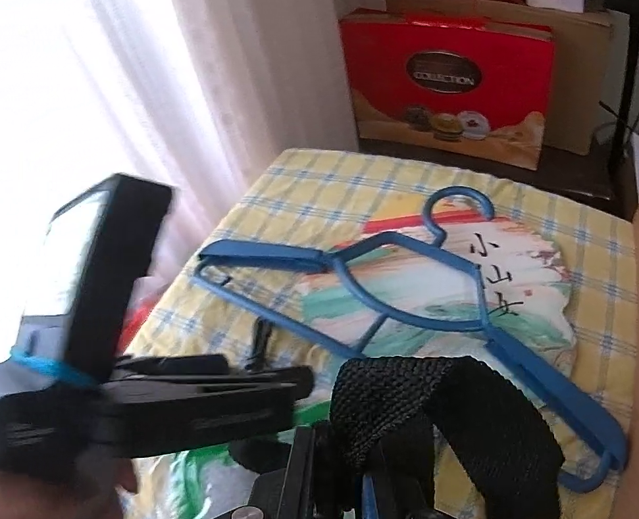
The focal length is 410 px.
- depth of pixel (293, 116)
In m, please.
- 0.498 meters
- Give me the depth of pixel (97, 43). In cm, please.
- 31.2 centimeters
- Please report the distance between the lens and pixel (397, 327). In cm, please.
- 25.9 centimeters
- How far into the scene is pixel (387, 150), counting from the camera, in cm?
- 70.0 centimeters
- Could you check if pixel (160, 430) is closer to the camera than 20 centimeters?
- yes
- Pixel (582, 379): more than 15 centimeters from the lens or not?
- yes
